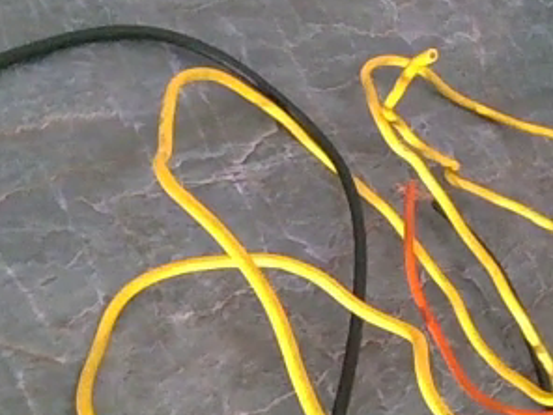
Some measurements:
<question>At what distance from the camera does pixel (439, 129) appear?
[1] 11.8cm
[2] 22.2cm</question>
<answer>[2] 22.2cm</answer>
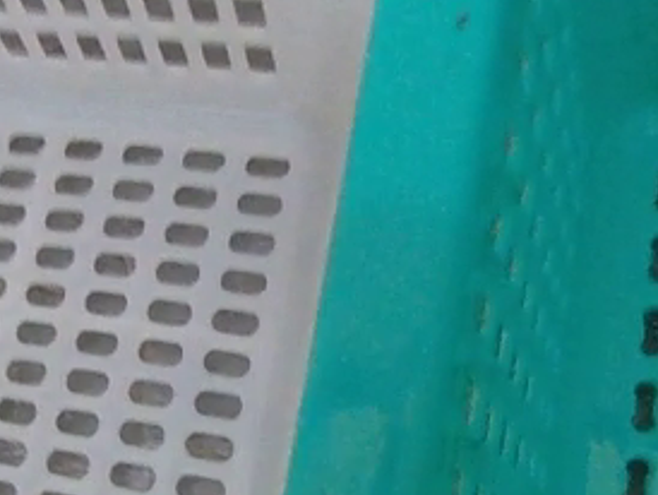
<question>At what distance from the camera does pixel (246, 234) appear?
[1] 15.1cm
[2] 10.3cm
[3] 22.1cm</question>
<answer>[3] 22.1cm</answer>
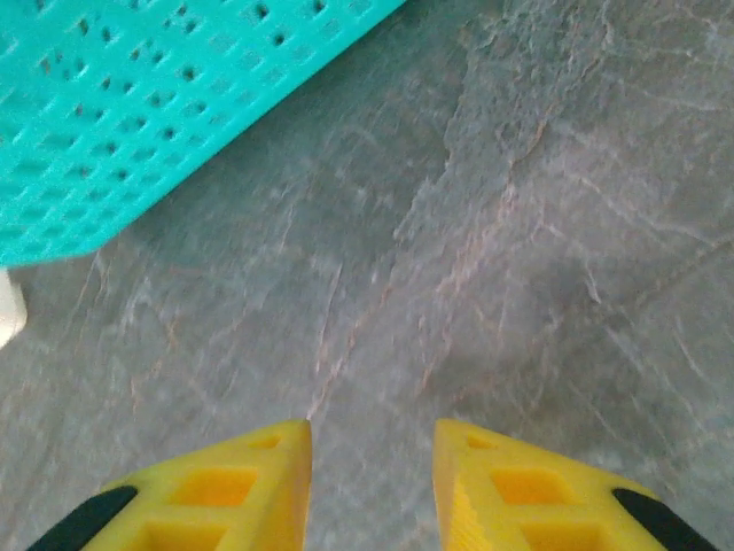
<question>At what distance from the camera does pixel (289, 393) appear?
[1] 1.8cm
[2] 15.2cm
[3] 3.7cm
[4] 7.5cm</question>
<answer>[2] 15.2cm</answer>
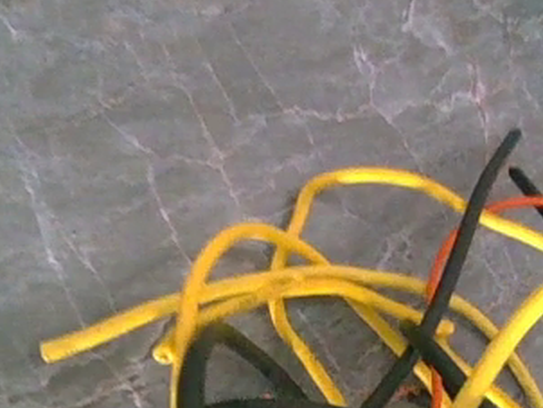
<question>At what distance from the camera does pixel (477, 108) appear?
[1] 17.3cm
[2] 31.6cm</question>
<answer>[1] 17.3cm</answer>
